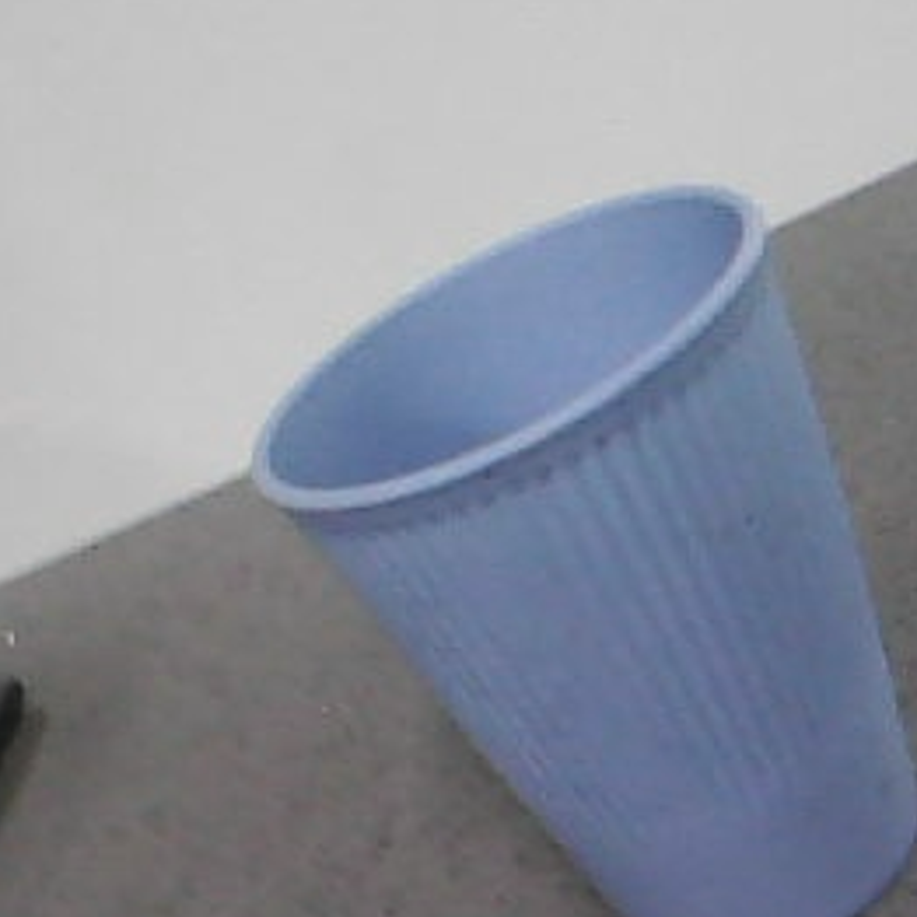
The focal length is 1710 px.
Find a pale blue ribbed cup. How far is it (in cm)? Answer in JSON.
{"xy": [565, 460], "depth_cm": 21.7}
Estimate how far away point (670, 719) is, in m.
0.24
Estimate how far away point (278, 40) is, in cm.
52.1
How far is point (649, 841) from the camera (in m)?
0.26
